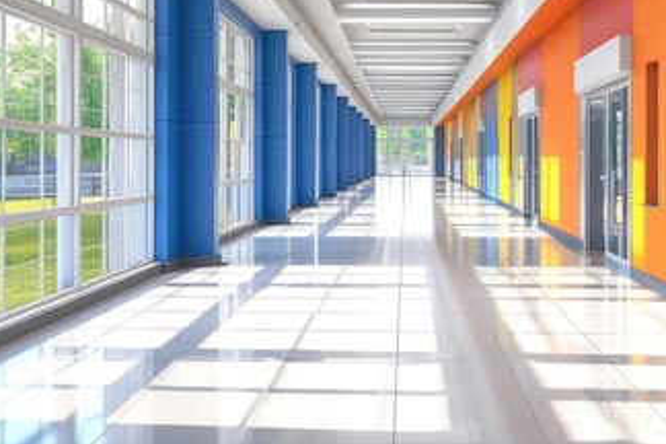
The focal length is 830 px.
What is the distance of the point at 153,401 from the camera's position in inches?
226

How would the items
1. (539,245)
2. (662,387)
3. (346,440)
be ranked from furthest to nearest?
(539,245), (662,387), (346,440)

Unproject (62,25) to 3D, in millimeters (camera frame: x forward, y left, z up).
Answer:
(8588, 2740, 2009)

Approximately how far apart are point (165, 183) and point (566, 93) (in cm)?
816

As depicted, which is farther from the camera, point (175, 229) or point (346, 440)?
point (175, 229)

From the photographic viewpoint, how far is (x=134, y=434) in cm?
508

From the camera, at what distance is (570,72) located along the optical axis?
15.2 metres

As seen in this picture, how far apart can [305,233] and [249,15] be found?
188 inches

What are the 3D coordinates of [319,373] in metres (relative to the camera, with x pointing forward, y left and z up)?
(6.40, 0.09, -1.14)

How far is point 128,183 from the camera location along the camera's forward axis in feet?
36.7

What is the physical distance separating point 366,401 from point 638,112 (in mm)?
6926

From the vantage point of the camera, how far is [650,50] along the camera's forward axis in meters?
10.2

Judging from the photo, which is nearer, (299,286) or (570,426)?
(570,426)

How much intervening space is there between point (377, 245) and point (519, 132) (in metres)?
8.73

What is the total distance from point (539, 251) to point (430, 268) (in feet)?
9.76

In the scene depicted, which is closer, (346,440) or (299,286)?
(346,440)

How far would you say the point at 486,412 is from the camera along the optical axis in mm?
5378

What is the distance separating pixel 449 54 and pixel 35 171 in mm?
20694

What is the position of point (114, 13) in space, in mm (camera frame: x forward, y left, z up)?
(10427, 2711, 2606)

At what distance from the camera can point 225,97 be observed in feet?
54.6

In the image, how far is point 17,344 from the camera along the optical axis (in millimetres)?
7591

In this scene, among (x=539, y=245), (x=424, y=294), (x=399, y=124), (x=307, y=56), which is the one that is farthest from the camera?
(x=399, y=124)

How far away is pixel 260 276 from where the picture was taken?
37.7ft
